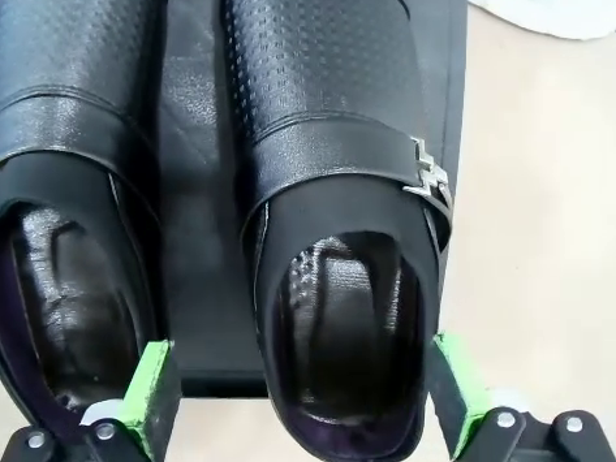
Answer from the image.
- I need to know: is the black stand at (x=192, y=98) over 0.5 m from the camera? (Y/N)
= N
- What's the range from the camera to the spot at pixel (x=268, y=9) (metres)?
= 0.159
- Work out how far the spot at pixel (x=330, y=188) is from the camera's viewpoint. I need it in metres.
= 0.136
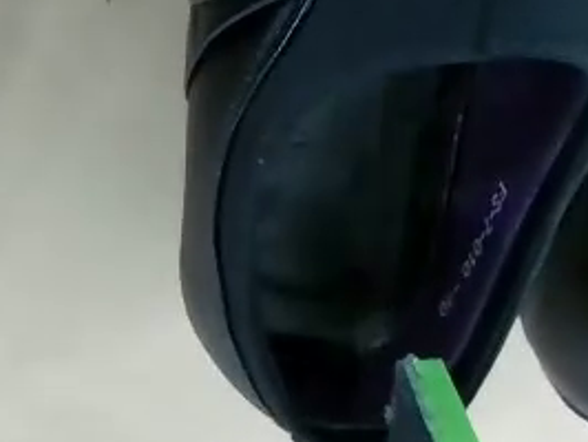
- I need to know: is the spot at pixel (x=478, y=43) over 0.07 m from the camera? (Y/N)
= Y
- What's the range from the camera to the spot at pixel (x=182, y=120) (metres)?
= 0.226
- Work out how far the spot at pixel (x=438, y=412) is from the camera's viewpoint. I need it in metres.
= 0.123
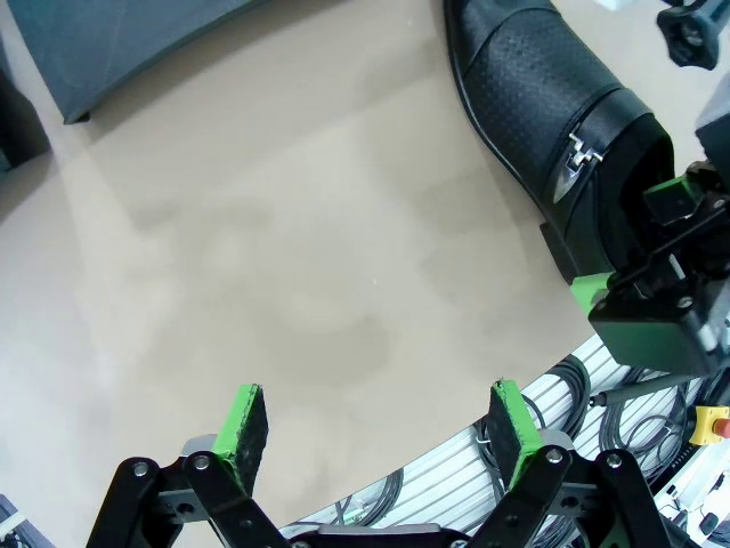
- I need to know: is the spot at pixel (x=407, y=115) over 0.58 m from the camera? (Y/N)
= N
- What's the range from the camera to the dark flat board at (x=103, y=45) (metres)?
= 0.142
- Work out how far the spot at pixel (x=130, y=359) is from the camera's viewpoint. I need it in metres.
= 0.236
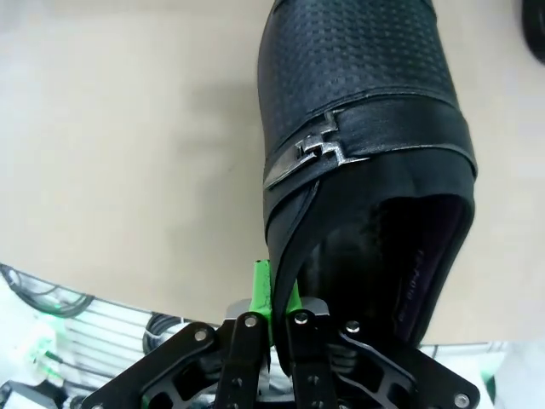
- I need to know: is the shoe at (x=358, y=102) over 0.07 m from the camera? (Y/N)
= Y
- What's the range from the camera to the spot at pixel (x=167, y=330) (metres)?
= 0.404
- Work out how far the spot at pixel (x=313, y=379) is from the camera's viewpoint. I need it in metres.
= 0.075
